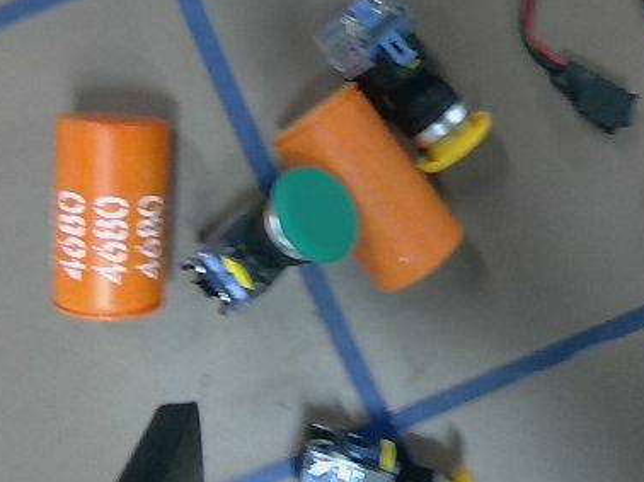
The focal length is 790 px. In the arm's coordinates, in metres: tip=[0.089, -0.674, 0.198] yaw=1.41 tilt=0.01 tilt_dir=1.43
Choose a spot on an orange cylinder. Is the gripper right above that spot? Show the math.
Orange cylinder: at (409, 232)
Going straight down, the gripper lands at: (398, 225)
Offset right in the picture ~ 0.004 m
Offset up in the picture ~ -0.002 m
Picture right, in the arm's axes = (cos(yaw), sin(yaw)) = (cos(1.41), sin(1.41)) = (0.160, 0.987)
Picture up, in the arm's axes = (-sin(yaw), cos(yaw)) = (-0.987, 0.160)
Move = offset right * picture right + offset up * picture up = 0.004 * (0.160, 0.987) + (-0.002) * (-0.987, 0.160) = (0.003, 0.004) m
Goal = tip + move = (0.089, -0.674) + (0.003, 0.004) = (0.092, -0.670) m
Length of the move = sqrt(0.003**2 + 0.004**2) = 0.005 m
Lined up (within 0.02 m)? 0.005 < 0.02, so yes
